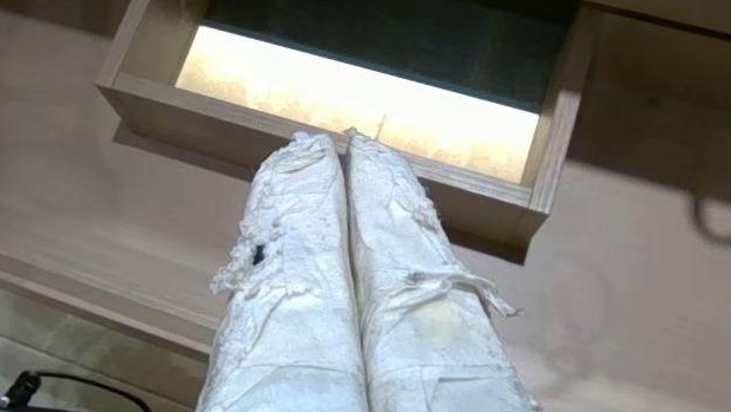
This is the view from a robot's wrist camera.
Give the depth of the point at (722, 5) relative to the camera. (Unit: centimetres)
Along the camera's viewing axis, the point at (722, 5) is 61.2 centimetres out.
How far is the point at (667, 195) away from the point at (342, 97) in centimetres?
From the point at (667, 195) to the point at (342, 97) it is 34.3 centimetres.
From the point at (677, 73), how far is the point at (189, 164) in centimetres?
Measured in 3D, the distance from the point at (677, 73) to the point at (189, 164) is 48.7 centimetres.
